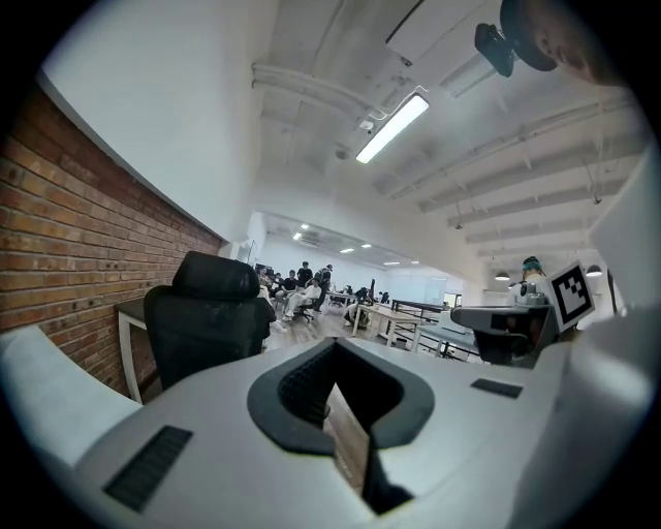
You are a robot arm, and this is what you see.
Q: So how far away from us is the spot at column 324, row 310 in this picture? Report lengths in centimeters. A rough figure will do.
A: It's 532 centimeters away.
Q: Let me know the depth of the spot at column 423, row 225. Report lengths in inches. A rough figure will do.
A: Somewhere near 153 inches.
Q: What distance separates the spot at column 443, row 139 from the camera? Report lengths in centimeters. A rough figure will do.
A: 163 centimeters.
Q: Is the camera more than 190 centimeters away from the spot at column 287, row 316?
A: Yep
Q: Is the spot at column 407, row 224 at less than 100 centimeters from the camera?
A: Nope
